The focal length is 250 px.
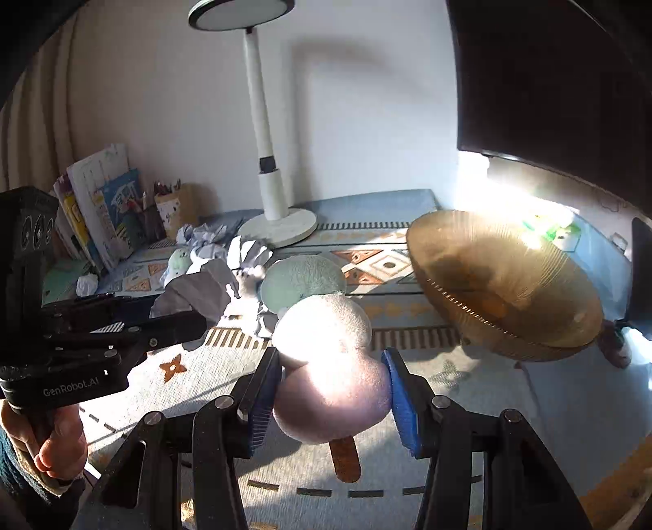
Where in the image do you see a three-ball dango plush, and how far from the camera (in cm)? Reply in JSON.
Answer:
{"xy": [326, 347], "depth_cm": 11.1}

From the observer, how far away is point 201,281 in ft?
0.501

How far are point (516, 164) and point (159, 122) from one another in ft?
2.851

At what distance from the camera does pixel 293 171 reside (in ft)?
1.649

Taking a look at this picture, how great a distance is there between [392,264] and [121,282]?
0.548 metres

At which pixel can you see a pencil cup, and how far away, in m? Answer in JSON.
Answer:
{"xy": [171, 208], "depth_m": 0.471}

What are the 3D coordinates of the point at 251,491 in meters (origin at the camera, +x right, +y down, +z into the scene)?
(-0.062, 0.161, 0.144)

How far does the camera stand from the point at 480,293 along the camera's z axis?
0.974 ft

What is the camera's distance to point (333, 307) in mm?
123

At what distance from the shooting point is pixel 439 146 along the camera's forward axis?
0.430m

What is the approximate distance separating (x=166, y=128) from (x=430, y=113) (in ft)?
1.991

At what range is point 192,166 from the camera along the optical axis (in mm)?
497

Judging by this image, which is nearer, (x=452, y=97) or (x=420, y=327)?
(x=420, y=327)

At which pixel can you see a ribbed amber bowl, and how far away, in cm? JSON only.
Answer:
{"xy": [505, 294], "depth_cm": 29.4}

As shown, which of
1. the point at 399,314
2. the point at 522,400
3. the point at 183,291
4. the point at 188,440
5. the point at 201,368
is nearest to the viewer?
the point at 188,440

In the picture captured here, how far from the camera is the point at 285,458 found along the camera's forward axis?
16.9cm

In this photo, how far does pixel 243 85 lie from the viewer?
37.4 centimetres

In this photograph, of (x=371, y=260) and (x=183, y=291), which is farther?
(x=371, y=260)

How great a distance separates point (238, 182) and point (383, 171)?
33.0 centimetres

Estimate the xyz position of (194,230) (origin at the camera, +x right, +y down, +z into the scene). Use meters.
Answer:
(-0.274, -0.119, 0.453)
